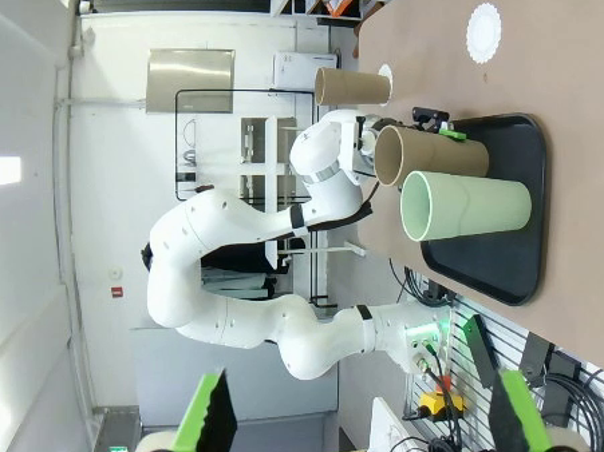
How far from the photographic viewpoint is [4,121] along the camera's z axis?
2889 mm

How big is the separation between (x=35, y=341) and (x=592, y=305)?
145.03 inches

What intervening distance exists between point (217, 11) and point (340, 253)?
8.420 ft

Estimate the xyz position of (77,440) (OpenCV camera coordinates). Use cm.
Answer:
(-212.6, 196.7, 380.9)

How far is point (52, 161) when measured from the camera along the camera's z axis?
12.537 feet

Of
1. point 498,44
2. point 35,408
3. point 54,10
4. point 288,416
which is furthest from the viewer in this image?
point 288,416

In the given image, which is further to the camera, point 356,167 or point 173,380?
point 173,380

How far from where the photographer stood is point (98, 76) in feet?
13.51

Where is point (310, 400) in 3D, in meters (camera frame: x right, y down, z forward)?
(0.064, 1.687, 4.422)

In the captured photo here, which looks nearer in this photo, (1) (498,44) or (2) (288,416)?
(1) (498,44)

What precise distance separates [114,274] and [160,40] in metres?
2.27

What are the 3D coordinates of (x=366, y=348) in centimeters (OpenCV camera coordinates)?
(15.2, 29.2, 110.8)

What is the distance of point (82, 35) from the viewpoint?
403.4 centimetres

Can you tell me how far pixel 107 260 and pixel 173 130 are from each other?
4.537 feet

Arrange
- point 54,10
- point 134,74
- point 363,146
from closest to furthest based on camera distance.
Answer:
point 363,146 < point 54,10 < point 134,74

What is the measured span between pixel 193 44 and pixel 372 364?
3.27 metres

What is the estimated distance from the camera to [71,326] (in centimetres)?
405.0

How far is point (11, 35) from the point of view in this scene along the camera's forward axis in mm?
2835

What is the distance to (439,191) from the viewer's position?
543 mm

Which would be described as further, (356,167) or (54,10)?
(54,10)

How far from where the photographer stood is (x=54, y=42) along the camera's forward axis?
143.34 inches

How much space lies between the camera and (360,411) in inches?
155.40

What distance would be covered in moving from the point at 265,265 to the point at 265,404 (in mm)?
1353
